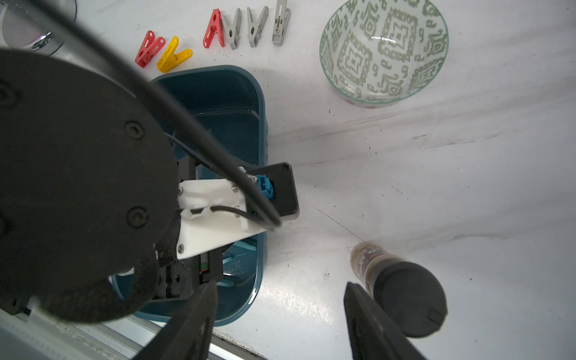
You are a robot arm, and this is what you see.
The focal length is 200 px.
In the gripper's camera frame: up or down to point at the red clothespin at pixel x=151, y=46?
Up.
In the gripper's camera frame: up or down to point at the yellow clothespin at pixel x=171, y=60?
Up.
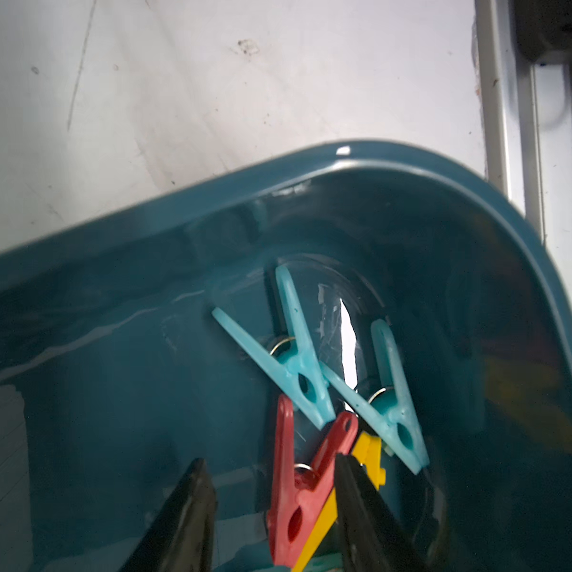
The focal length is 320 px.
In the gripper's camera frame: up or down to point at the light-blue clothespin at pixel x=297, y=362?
Up.
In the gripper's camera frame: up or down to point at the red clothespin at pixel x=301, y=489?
Down.
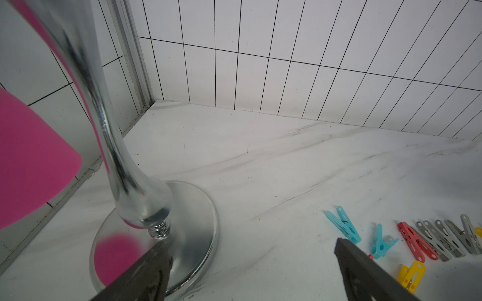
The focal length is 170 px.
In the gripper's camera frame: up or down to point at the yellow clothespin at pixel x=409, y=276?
Down.
